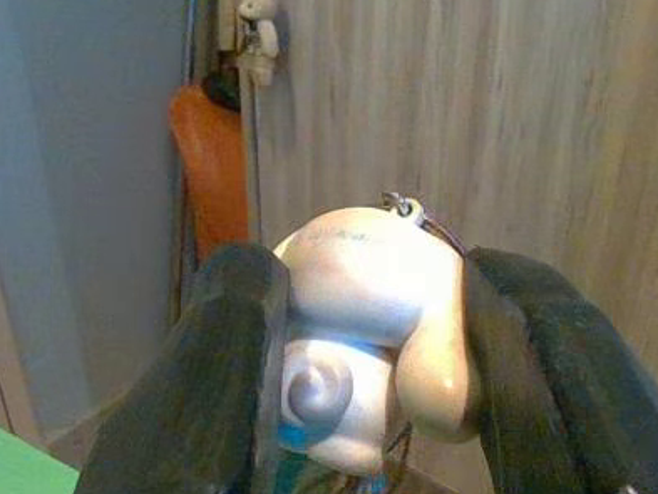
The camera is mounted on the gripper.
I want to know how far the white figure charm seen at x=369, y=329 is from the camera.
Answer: 0.099 metres.
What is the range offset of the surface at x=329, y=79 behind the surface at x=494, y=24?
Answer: 0.141 metres.
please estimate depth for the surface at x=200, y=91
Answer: 1.051 metres.
